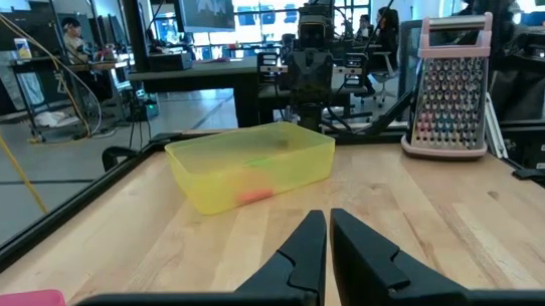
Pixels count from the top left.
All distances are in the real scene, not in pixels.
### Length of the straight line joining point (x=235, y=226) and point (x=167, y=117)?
406 centimeters

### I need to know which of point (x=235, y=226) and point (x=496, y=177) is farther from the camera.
point (x=496, y=177)

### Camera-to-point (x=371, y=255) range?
7 centimeters

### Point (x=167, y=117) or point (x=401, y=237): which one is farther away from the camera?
point (x=167, y=117)

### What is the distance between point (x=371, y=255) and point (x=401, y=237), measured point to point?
36 centimeters

